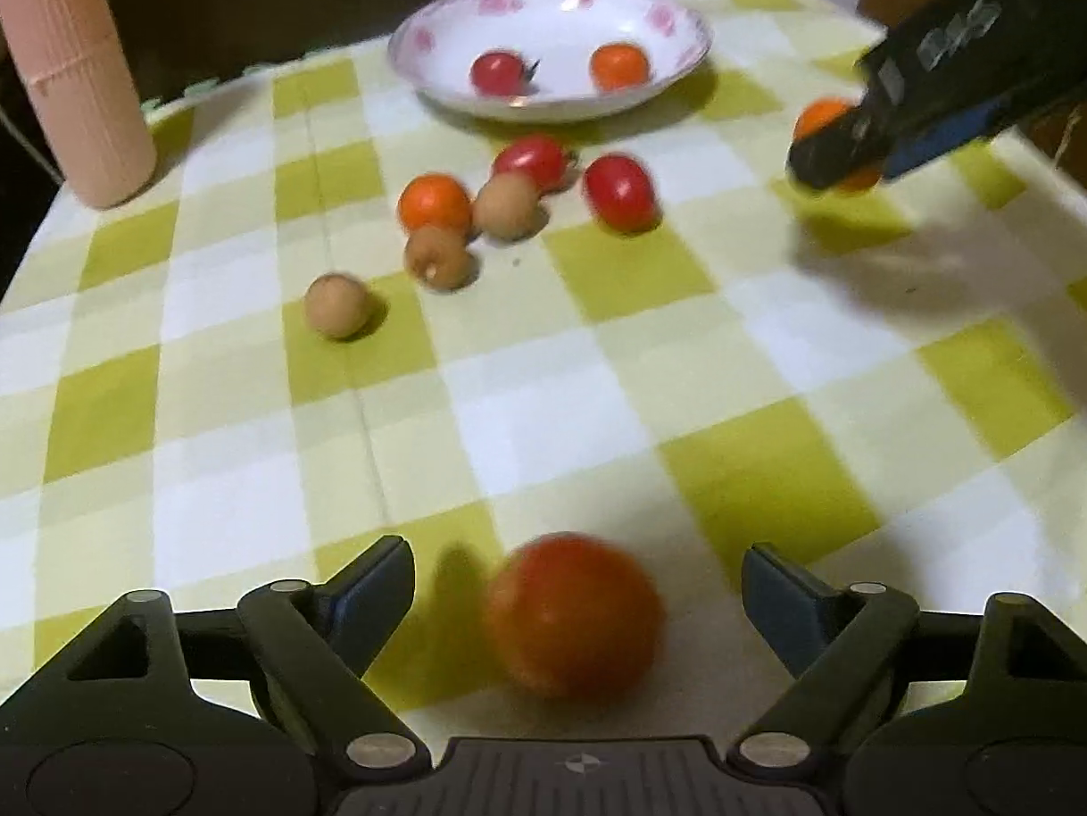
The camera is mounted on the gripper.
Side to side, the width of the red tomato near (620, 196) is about 3 cm.
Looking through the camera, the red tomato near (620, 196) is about 27 cm away.
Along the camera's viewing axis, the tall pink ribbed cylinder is 26 cm out.
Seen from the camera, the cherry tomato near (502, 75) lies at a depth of 32 cm.
